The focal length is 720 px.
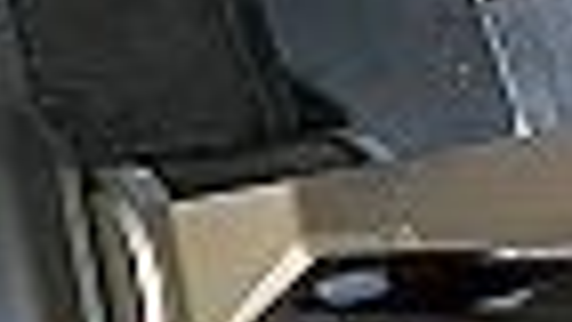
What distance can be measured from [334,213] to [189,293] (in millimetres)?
95

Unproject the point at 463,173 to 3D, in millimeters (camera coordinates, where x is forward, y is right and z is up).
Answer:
(228, 50, -4)

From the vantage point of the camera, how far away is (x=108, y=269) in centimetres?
37.4

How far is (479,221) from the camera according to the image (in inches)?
8.91

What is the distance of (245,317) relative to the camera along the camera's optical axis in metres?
0.31

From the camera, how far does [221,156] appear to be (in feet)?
1.34

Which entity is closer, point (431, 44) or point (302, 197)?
point (302, 197)

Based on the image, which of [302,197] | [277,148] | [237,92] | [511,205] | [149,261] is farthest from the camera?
[237,92]

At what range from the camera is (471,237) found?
0.23m

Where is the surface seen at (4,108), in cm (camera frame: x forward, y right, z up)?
(41.3, -16.9, 3.2)

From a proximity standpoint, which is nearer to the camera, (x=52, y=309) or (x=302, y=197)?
(x=302, y=197)

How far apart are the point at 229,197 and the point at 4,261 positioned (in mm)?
161

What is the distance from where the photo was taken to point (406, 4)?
0.64 metres

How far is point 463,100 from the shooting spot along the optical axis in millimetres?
646

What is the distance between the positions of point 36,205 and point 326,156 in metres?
0.17

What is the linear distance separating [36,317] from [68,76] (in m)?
0.17

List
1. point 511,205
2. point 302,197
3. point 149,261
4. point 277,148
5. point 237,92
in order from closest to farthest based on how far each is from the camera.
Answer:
point 511,205 < point 302,197 < point 149,261 < point 277,148 < point 237,92

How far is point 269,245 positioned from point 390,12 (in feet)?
1.23

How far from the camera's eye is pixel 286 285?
304 millimetres

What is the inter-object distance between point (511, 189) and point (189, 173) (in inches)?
7.87

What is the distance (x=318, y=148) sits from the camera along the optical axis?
0.44m

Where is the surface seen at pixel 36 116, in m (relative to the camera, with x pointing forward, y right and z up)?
(0.417, -0.149, 0.027)

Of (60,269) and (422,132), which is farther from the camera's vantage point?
(422,132)
